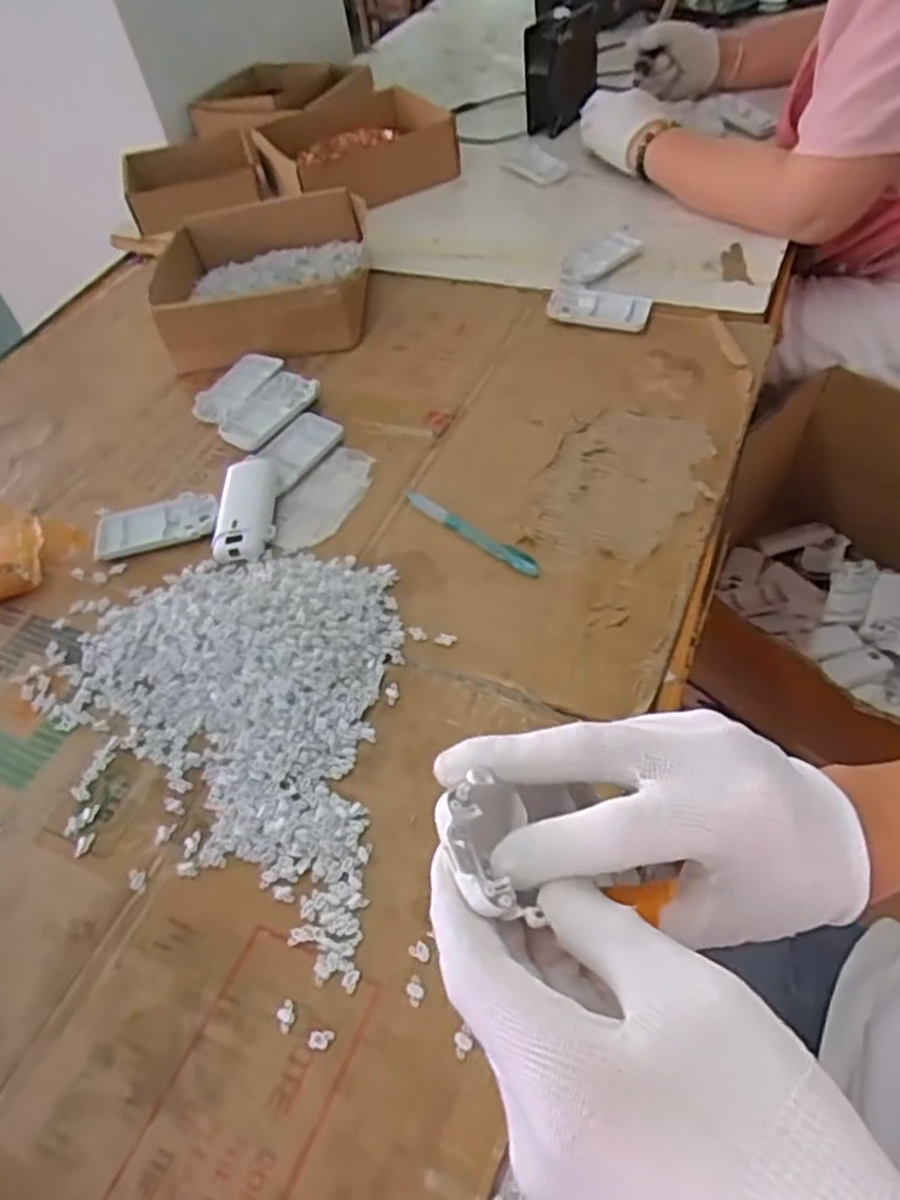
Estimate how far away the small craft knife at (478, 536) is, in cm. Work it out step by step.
Edges: (407, 494), (540, 573)
Physical size across the view ≈ 11.6 cm
Apparent size = sqrt((540 - 407)^2 + (573 - 494)^2) = 155 px
Focal length ≈ 760 px
Depth = focal length * physical size / apparent size = 760 * 11.6 / 155 = 56.9 cm
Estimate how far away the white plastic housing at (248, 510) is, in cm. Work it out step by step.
Edges: (258, 456), (237, 562)
Physical size across the view ≈ 8.6 cm
Apparent size = sqrt((258 - 237)^2 + (562 - 456)^2) = 108 px
Depth = focal length * physical size / apparent size = 760 * 8.6 / 108 = 60.5 cm
